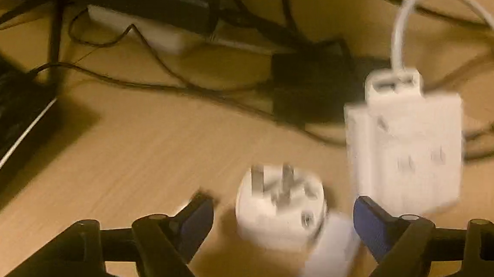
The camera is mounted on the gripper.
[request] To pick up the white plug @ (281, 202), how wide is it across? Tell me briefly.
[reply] The white plug @ (281, 202): about 5 cm.
